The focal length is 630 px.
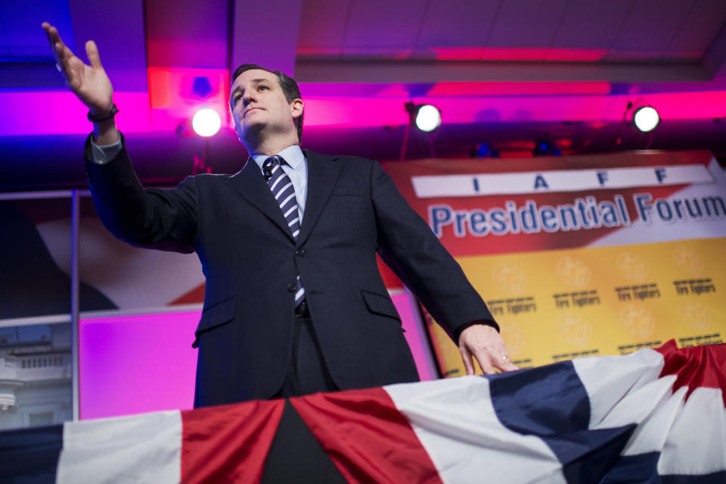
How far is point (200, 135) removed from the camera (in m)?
3.51

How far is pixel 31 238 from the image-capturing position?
365cm

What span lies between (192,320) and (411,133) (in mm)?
1846

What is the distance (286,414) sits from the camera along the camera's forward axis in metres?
1.01

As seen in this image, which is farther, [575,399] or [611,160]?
[611,160]

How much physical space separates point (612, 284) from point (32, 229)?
11.1 feet

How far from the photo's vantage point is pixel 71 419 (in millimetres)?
3094

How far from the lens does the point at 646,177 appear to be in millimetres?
4148

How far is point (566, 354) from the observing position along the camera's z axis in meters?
3.28

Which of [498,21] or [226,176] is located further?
[498,21]

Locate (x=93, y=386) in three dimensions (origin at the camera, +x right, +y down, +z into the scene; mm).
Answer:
(-1385, 742, 3229)

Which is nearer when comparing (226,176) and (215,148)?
(226,176)

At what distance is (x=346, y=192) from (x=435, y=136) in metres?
2.85

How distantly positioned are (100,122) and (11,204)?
293 cm

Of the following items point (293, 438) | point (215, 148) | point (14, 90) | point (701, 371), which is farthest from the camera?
point (215, 148)

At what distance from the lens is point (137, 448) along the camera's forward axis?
3.02 ft

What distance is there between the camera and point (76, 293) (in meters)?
3.47

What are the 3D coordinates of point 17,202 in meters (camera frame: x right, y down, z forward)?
(-2.05, -0.23, 3.73)

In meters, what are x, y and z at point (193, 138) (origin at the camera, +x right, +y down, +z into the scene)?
(-1.02, -0.62, 3.77)

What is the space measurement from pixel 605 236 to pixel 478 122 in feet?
3.62

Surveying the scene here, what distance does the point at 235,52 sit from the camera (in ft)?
10.7

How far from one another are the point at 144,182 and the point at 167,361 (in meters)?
1.30

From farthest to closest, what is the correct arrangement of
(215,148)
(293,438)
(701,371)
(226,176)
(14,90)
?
(215,148), (14,90), (226,176), (701,371), (293,438)
